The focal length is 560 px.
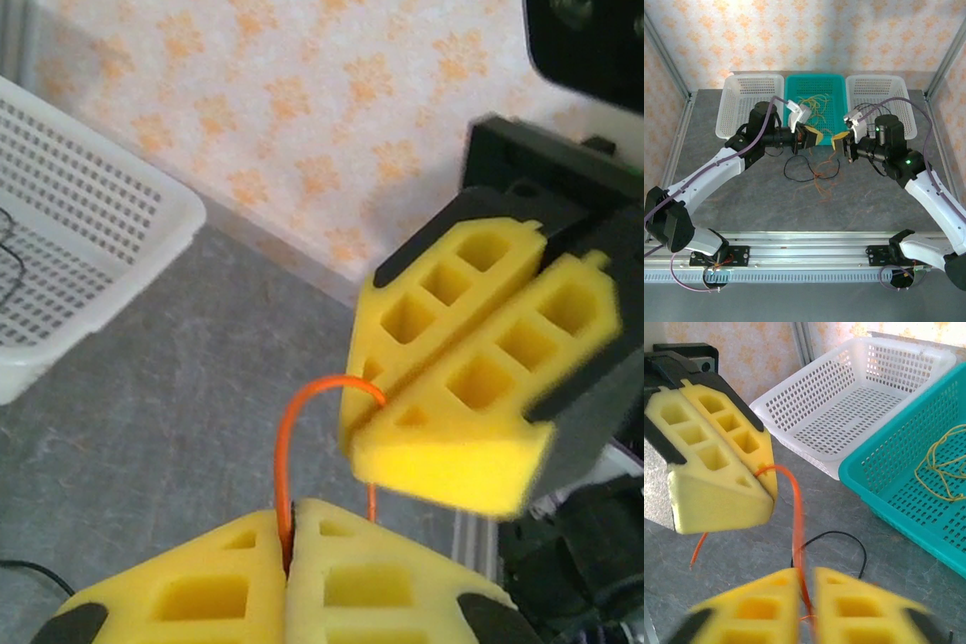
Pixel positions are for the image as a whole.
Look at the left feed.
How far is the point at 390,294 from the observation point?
0.13 metres

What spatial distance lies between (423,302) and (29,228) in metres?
0.50

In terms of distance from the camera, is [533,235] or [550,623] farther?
[550,623]

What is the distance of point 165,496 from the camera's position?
0.40 meters

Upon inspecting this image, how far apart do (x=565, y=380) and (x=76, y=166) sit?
1.658 feet

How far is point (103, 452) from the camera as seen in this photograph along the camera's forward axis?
404 millimetres

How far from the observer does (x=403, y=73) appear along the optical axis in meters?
0.59

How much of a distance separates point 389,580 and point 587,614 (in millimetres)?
442

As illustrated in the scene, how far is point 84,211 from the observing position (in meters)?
0.52

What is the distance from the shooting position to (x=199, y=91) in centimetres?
65.4

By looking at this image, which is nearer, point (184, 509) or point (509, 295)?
point (509, 295)

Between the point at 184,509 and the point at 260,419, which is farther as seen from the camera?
the point at 260,419

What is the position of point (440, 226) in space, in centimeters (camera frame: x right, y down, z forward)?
(2.8, -2.3, 13.6)

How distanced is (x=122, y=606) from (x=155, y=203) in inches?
19.02

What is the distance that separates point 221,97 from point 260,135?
6.2 centimetres

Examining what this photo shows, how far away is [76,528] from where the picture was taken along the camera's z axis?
14.09 inches

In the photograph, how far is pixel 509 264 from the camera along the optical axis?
0.12m

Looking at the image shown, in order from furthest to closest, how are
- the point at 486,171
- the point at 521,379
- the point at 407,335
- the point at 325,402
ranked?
the point at 325,402 → the point at 486,171 → the point at 407,335 → the point at 521,379

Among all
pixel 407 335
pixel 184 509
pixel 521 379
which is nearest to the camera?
pixel 521 379

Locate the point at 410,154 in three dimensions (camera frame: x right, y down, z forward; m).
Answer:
(0.098, -0.188, 0.631)

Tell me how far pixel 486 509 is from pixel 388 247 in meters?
0.60

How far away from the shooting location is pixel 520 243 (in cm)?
12.6

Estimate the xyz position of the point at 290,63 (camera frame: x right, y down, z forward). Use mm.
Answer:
(-35, -284, 611)
